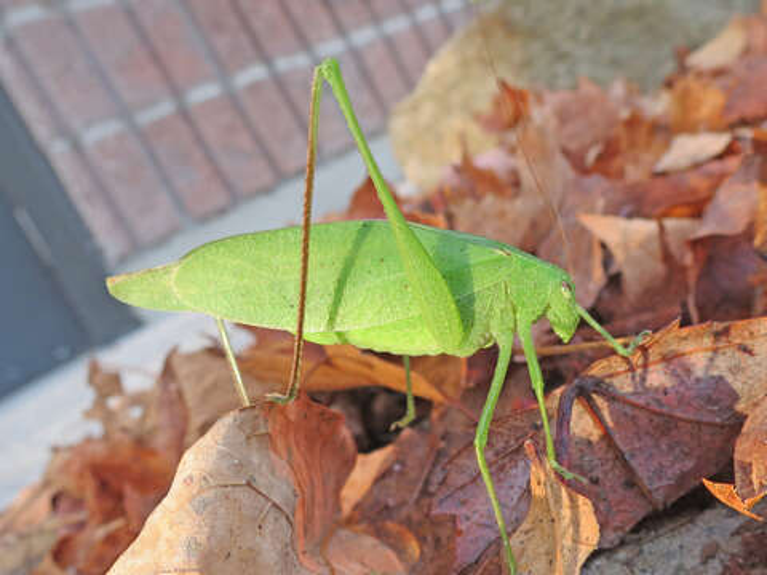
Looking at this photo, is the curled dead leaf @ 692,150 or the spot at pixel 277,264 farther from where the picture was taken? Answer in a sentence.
That would be the curled dead leaf @ 692,150.
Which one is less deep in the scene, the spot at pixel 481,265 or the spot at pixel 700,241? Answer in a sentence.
The spot at pixel 481,265 is nearer.
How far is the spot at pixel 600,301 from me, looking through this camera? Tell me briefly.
Looks like 16.1 centimetres.
